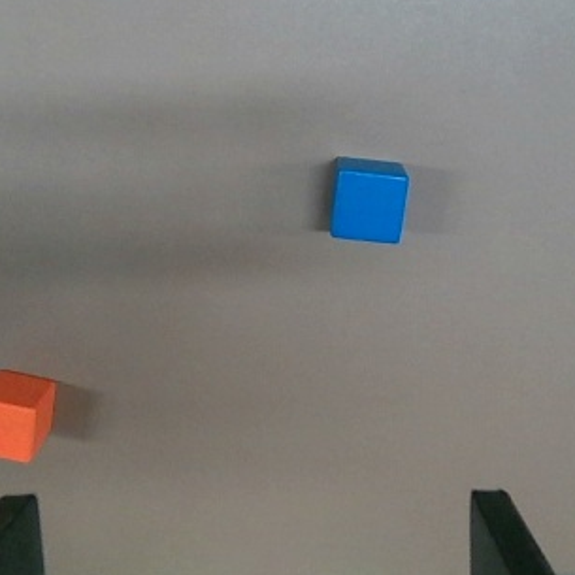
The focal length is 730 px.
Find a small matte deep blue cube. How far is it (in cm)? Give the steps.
Location: (368, 187)
Edges: (335, 197), (406, 203)
Size in pixels = sqrt((406 - 335)^2 + (203 - 197)^2) = 71 px
Physical size: about 5.0 cm
Distance = focal length * physical size / size in pixels = 730 * 5.0 / 71 = 51.4 cm
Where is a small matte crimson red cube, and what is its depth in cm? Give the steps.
Location: (12, 410)
Edges: (3, 456), (20, 373)
Size in pixels = sqrt((20 - 3)^2 + (456 - 373)^2) = 85 px
Physical size: about 6.6 cm
Distance = focal length * physical size / size in pixels = 730 * 6.6 / 85 = 56.7 cm
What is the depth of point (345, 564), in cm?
65.7
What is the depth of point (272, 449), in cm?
62.5
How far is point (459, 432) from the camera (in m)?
0.614
